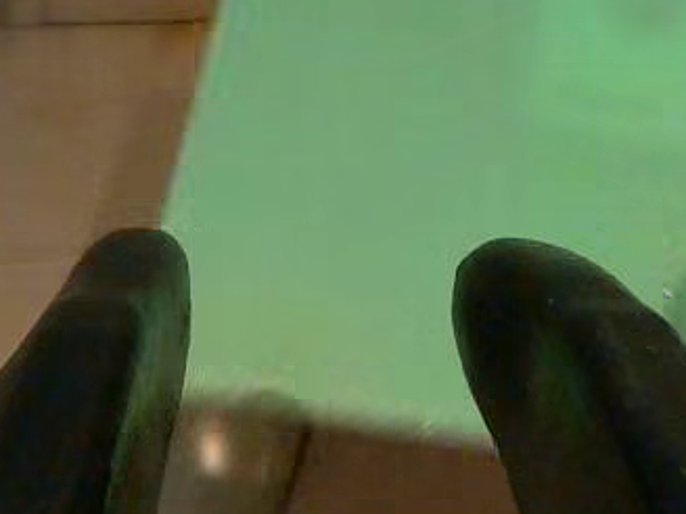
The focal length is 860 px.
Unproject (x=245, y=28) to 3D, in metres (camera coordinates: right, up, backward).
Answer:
(-0.031, 0.073, -0.266)

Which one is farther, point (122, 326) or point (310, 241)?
point (310, 241)

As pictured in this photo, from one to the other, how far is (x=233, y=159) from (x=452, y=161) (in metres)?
0.061

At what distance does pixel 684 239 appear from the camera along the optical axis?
0.234m

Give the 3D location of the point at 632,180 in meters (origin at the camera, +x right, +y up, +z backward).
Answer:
(0.081, 0.022, -0.246)

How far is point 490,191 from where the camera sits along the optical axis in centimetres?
23.4

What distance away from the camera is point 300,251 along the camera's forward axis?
0.214 m

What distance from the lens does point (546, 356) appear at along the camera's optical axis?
8.1 centimetres

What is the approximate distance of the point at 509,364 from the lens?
90 millimetres

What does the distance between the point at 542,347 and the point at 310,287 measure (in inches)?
5.07

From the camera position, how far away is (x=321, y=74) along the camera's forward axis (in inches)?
10.11

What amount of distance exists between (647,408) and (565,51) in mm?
234

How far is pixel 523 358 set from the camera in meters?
0.086

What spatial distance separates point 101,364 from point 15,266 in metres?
0.791

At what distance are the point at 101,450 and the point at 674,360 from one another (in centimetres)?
4.6

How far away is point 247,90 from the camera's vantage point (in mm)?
248

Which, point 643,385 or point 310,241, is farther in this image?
point 310,241

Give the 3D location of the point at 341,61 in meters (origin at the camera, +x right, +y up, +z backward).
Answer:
(-0.001, 0.060, -0.261)

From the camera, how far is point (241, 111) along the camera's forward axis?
242mm
